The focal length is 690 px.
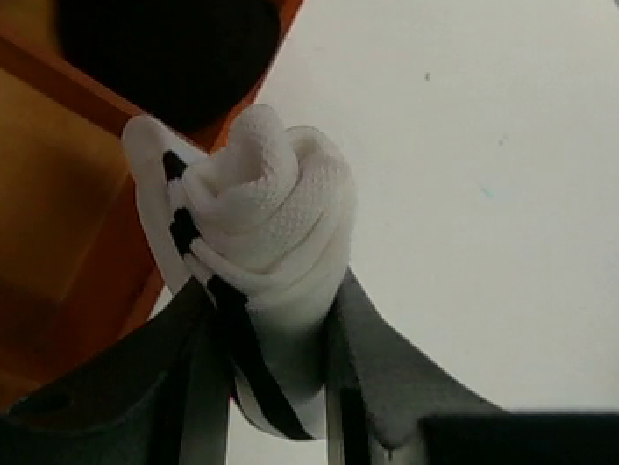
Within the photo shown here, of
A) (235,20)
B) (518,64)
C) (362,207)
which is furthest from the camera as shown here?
(518,64)

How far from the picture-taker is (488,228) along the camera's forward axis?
42.2cm

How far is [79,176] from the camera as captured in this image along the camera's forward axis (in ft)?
0.80

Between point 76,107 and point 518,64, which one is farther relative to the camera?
point 518,64

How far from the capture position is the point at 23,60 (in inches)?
7.67

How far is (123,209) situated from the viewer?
25.2 cm

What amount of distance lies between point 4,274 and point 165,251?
4.85 inches

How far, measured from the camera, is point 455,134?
1.261 ft

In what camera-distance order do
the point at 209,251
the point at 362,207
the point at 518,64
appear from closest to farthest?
the point at 209,251 → the point at 362,207 → the point at 518,64

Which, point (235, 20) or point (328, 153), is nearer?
point (328, 153)

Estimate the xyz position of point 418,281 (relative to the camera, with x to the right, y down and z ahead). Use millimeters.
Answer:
(61, 27, 386)

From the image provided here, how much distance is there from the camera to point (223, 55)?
0.22 metres

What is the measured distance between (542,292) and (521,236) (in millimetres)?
54

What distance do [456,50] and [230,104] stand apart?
19.0 cm

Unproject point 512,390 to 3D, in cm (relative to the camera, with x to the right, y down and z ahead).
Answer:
(13.9, 10.8, 47.6)

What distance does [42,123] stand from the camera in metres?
0.23

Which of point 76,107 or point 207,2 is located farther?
point 76,107

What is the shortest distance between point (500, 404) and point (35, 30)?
376 millimetres

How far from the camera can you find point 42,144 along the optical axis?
23.3 cm

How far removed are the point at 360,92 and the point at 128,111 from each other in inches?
5.99

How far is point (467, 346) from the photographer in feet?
1.41

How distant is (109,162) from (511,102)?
0.26m

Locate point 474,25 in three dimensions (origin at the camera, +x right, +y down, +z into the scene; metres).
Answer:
(0.093, -0.116, 0.379)
